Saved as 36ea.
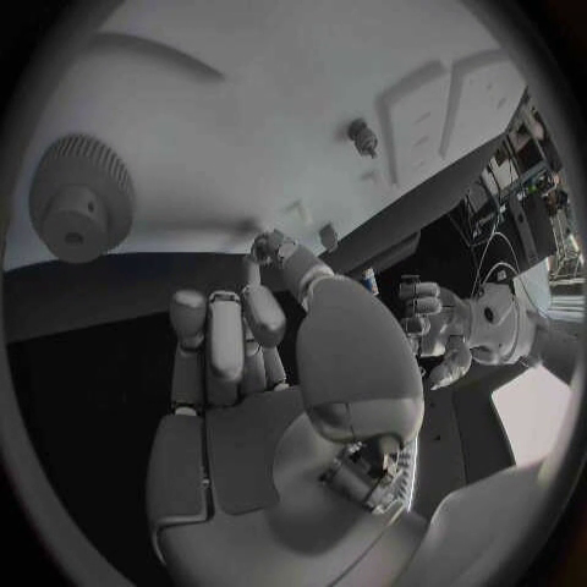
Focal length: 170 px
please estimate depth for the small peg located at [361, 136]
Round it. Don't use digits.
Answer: seven centimetres
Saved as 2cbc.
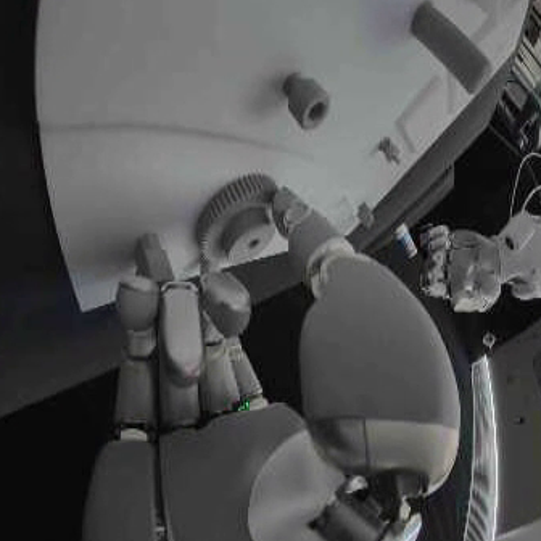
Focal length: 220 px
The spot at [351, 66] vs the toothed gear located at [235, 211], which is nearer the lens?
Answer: the spot at [351, 66]
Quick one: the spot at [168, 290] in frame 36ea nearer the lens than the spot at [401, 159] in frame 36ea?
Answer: no
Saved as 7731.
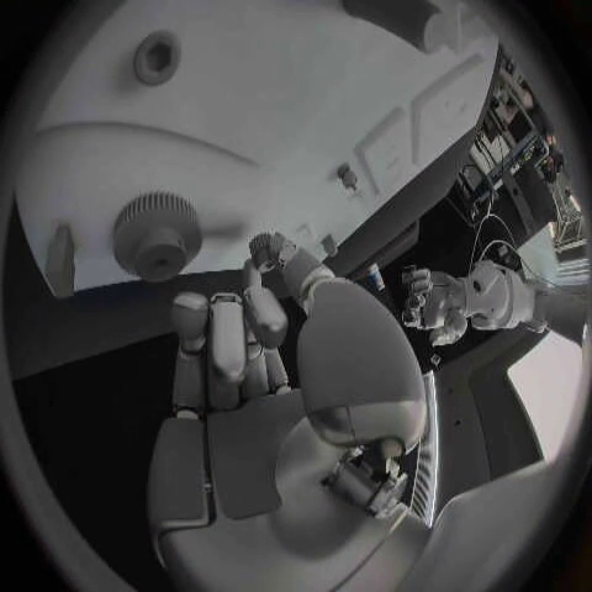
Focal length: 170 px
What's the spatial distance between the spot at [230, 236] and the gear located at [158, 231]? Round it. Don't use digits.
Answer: seven centimetres
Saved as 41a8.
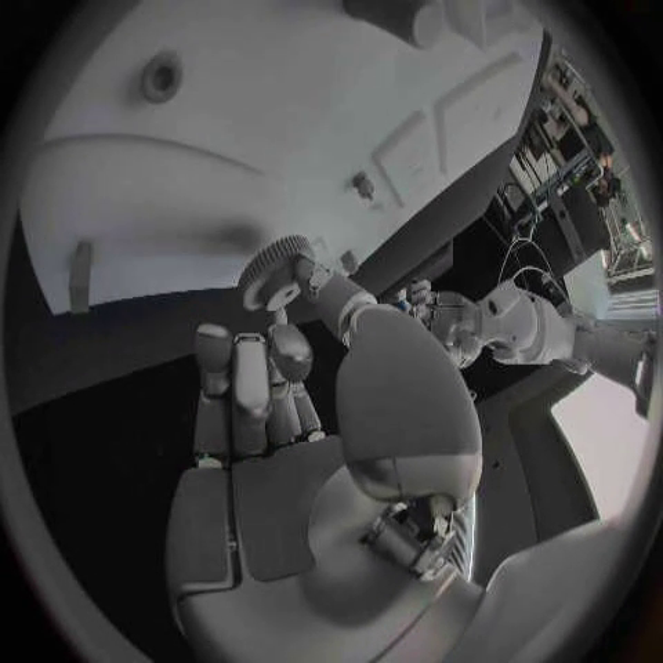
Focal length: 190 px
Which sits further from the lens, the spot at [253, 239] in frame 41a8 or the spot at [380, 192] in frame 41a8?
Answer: the spot at [380, 192] in frame 41a8
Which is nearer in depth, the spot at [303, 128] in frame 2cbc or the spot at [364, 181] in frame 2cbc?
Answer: the spot at [303, 128] in frame 2cbc
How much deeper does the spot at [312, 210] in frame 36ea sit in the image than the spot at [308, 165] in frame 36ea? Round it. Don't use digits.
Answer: five centimetres
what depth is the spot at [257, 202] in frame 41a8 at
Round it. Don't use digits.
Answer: eleven centimetres
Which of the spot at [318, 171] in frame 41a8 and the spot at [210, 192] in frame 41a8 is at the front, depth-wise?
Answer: the spot at [210, 192] in frame 41a8
